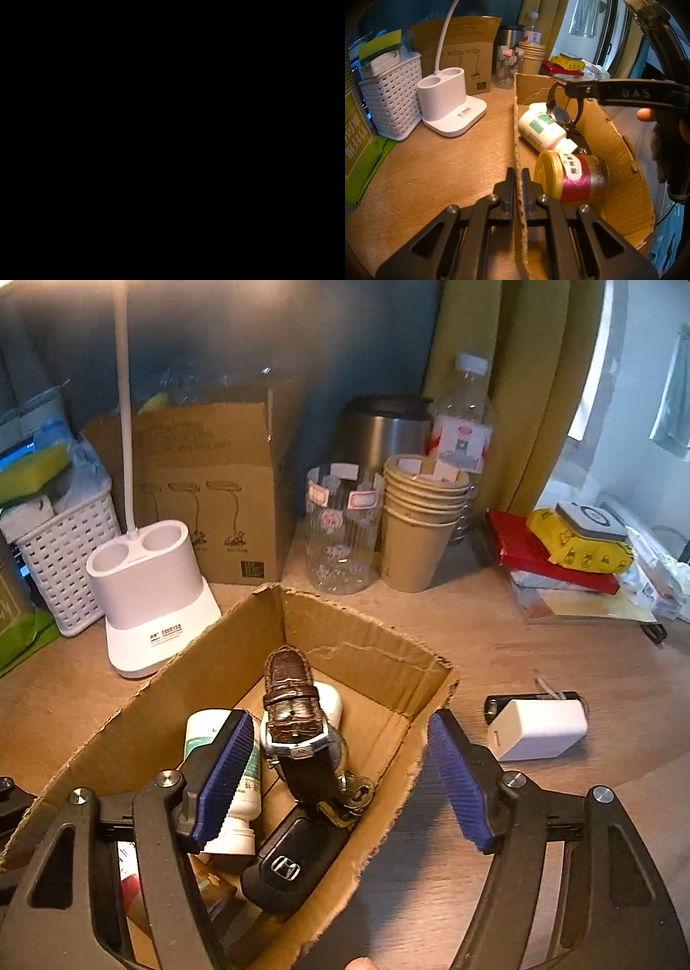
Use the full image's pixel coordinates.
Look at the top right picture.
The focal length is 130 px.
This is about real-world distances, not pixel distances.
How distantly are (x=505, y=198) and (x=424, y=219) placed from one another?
103mm

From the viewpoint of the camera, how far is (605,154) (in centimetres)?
14.6

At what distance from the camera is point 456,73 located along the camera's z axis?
0.647 ft

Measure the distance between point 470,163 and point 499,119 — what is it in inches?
3.83

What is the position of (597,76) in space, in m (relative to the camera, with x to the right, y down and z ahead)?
(0.385, -0.294, 0.494)

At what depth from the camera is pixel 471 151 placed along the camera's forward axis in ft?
0.55

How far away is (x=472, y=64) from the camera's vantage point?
22.4cm

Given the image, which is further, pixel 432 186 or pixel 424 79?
pixel 424 79

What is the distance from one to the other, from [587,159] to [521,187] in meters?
0.06

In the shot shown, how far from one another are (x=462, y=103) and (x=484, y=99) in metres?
0.05

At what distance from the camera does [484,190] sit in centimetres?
13.4

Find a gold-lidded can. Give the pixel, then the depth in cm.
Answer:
(571, 178), 9.0 cm

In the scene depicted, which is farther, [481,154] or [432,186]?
[481,154]

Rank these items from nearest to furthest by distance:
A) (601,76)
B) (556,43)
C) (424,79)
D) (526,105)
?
(424,79)
(526,105)
(601,76)
(556,43)

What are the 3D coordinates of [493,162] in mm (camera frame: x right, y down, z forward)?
(-28, 29, 162)

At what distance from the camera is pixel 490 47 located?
21.5 cm

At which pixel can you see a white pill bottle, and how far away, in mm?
(541, 129), 152 mm

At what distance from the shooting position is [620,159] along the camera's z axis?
0.12m

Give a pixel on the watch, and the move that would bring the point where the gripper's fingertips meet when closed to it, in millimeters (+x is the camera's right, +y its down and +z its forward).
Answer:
(560, 114), offset (68, -72, 62)

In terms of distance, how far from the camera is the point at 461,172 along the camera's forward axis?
5.69 inches
